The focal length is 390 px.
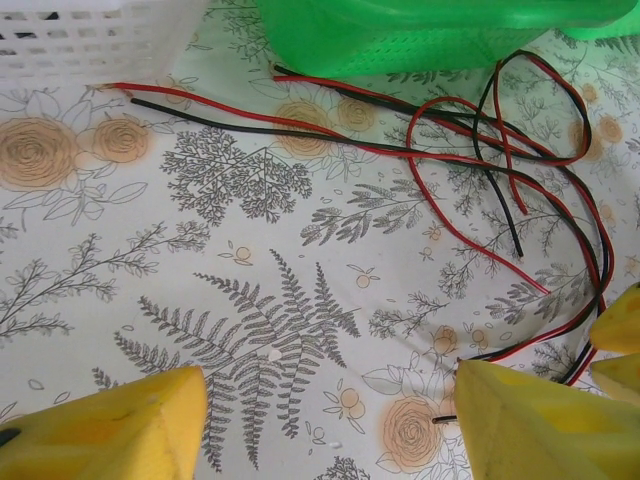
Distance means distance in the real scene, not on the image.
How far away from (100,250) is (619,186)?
1.322ft

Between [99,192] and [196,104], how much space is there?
0.246 ft

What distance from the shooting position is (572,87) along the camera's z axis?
0.343 m

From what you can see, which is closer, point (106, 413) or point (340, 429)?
point (106, 413)

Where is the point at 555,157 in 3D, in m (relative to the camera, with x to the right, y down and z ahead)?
(0.187, -0.067, 0.311)

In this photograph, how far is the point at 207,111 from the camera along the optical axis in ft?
0.757

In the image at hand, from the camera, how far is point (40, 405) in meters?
0.170

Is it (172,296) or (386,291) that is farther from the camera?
(386,291)

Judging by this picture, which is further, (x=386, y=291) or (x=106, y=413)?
(x=386, y=291)

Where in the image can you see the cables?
[290,123]

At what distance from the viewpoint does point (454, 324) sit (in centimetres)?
24.9

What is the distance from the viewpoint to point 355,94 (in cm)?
26.4

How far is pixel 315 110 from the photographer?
25.6 centimetres

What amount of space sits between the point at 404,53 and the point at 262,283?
16.3 cm

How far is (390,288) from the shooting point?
9.49 inches

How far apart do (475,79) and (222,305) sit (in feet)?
0.866

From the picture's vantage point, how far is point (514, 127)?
1.002 feet

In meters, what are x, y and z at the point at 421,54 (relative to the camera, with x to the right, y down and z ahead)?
(0.062, -0.117, 0.244)
